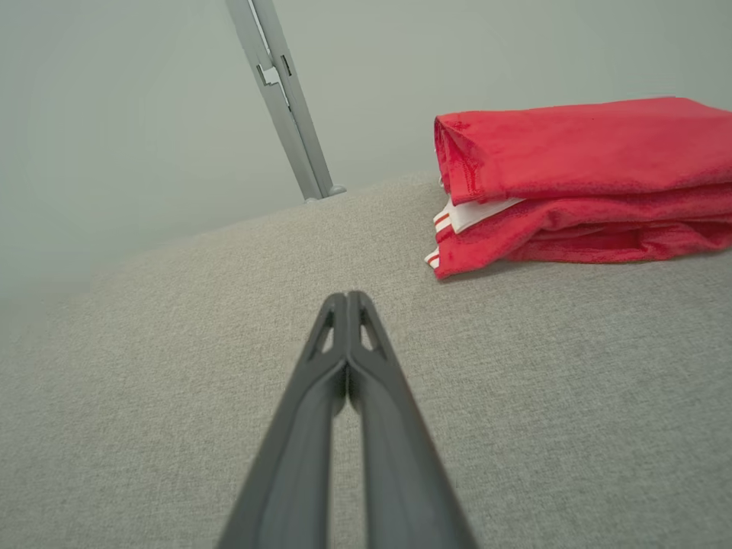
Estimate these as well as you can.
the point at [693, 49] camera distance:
69.9 centimetres
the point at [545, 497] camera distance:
15.9 centimetres
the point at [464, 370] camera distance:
20.8 centimetres
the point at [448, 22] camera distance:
62.7 centimetres
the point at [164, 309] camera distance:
32.5 centimetres
